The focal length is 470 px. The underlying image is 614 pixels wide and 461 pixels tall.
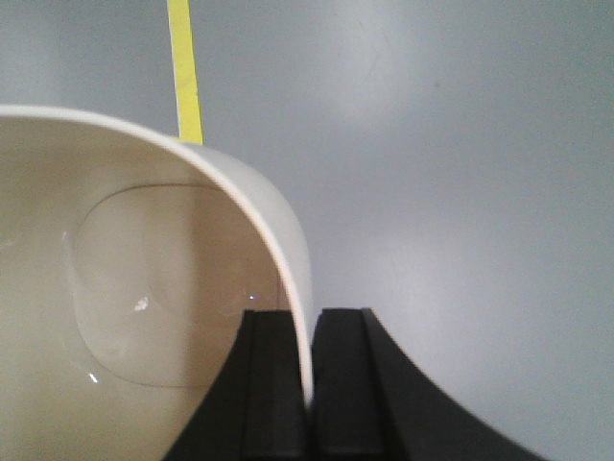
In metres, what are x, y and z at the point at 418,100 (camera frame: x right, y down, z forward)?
(0.277, -0.283, 1.176)

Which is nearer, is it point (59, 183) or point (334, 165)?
point (59, 183)

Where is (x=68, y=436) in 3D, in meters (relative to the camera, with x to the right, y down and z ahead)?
(-0.096, 0.089, 0.193)

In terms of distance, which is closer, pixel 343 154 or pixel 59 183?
pixel 59 183

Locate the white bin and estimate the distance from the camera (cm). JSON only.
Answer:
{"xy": [145, 289], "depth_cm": 20.7}

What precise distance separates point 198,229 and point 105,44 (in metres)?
1.278

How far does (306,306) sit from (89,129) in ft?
0.265

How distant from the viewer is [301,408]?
0.083 m

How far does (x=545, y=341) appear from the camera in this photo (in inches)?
41.65

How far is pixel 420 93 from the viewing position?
1180mm

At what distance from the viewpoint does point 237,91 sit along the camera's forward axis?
1219 mm

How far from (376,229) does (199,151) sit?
103.1 centimetres

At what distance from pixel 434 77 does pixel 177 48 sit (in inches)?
26.28

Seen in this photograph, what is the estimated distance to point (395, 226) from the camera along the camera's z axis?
112.2cm

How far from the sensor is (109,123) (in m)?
0.131

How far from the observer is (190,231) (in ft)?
0.631

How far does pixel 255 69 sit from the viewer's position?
4.036ft
